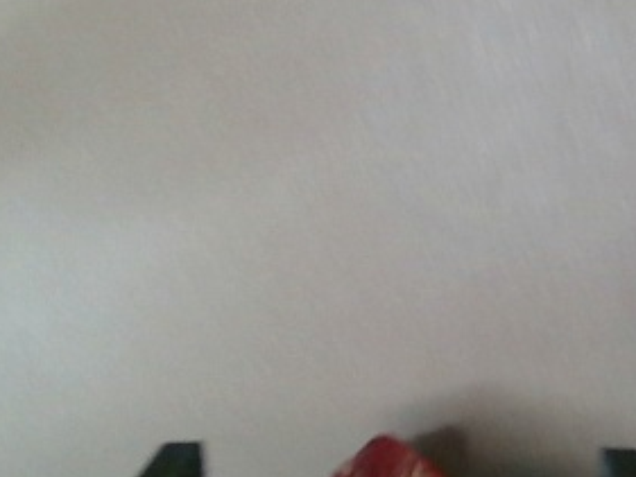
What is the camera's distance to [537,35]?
0.170 metres

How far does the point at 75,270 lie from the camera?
0.250 metres

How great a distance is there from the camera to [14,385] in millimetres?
270

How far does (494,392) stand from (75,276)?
123mm

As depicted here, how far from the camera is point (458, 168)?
0.184 m

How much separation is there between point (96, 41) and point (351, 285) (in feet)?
0.316

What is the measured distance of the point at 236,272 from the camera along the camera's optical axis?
0.221 metres

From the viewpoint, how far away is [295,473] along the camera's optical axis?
218mm

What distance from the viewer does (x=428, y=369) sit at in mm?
194

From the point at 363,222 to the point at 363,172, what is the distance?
1.1 centimetres

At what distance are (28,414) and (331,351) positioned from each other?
0.347ft

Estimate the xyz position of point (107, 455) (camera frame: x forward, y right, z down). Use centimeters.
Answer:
(25.2, -5.5, 5.8)

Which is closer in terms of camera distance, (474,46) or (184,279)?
(474,46)

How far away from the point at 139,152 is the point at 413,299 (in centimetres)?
8.5

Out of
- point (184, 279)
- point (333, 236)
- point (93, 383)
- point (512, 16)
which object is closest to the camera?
point (512, 16)

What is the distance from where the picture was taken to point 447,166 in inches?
7.29

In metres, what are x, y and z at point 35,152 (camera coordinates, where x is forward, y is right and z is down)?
(0.254, -0.076, -0.024)

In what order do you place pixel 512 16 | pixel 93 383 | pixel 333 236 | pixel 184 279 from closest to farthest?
1. pixel 512 16
2. pixel 333 236
3. pixel 184 279
4. pixel 93 383

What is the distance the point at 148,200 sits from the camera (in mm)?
233

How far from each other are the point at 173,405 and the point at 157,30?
9.6cm

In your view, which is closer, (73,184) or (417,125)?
(417,125)

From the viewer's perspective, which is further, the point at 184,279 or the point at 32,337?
the point at 32,337

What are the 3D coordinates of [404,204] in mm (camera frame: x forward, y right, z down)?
(192, 19, -8)
